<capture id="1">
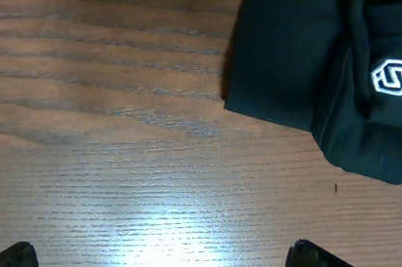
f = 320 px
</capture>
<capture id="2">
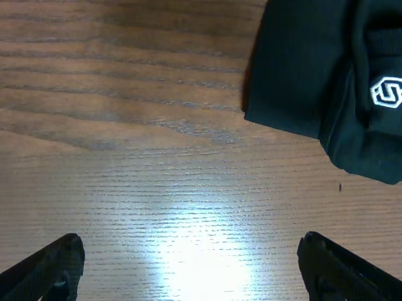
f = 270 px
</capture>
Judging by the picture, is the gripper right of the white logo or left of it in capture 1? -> left
